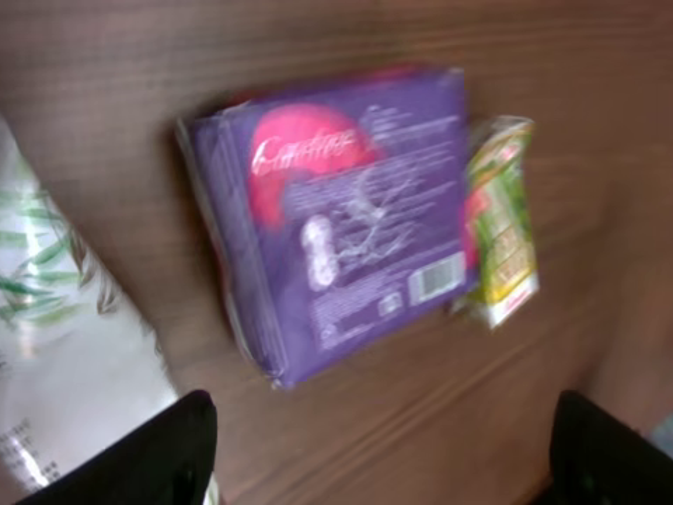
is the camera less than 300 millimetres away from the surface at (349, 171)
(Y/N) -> Y
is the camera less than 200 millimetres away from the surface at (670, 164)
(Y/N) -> N
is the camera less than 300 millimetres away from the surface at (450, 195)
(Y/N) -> Y
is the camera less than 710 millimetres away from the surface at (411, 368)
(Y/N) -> Y
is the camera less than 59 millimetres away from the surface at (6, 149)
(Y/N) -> N
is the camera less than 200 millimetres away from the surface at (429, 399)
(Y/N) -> N
